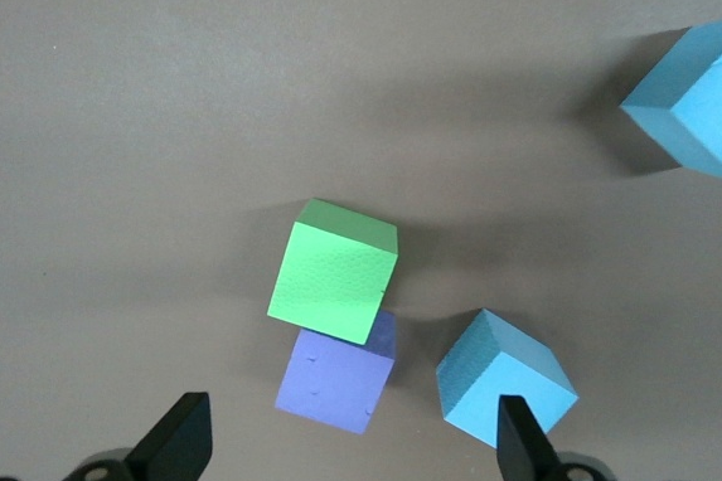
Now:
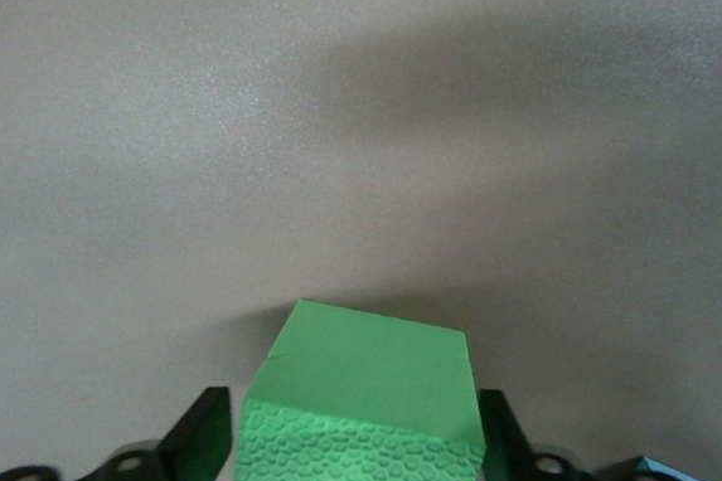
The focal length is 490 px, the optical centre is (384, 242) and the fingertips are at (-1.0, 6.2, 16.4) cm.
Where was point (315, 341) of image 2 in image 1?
[324, 211]
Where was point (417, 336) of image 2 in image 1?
[372, 223]
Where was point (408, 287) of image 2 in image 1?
[371, 200]
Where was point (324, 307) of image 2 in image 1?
[325, 203]
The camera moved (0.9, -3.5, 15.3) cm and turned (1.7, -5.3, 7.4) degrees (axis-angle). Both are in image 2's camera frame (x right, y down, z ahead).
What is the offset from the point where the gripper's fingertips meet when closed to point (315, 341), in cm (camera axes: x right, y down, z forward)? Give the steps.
Same point in image 1: (324, 211)
Lens distortion: small
Corrected for the turn = (324, 211) rotated by (-1.7, 5.3, -7.4) degrees = (367, 231)
Shift in y = 231 - 341 = -110 px
Pixels from centre = 231 - 242 = -11 px
Depth = (focal length × move down - pixels from centre × move ahead) / shift = (490 × (-3.5) - (-11) × 15.3) / (-110) = (-1715 - (-168.3)) / (-110) = -1546.7 / (-110) = 14.1 cm
Right of the camera = (x - centre x) × depth / focal length = (315 - 384) × 14.1 / 490 = -2.0 cm
Down from the camera = (y - centre y) × depth / focal length = (341 - 242) × 14.1 / 490 = 2.8 cm
Offset = (right, down, depth) - fingertips = (-2.0, 2.8, 14.1) - (-1.0, 6.2, 16.4) = (-1.0, -3.4, -2.3) cm
Between the fingers? no
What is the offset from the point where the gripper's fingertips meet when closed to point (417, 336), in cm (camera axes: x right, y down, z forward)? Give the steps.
Same point in image 1: (372, 223)
Lens distortion: small
Corrected for the turn = (372, 223) rotated by (-1.7, 5.3, -7.4) degrees = (416, 236)
Shift in y = 236 - 336 = -100 px
Pixels from centre = 236 - 242 = -6 px
Depth = (focal length × move down - pixels from centre × move ahead) / shift = (490 × (-3.5) - (-6) × 15.3) / (-100) = (-1715 - (-91.8)) / (-100) = -1623.2 / (-100) = 16.2 cm
Right of the camera = (x - centre x) × depth / focal length = (417 - 384) × 16.2 / 490 = 1.1 cm
Down from the camera = (y - centre y) × depth / focal length = (336 - 242) × 16.2 / 490 = 3.1 cm
Offset = (right, down, depth) - fingertips = (1.1, 3.1, 16.2) - (-1.0, 6.2, 16.4) = (2.1, -3.1, -0.2) cm
Between the fingers? no
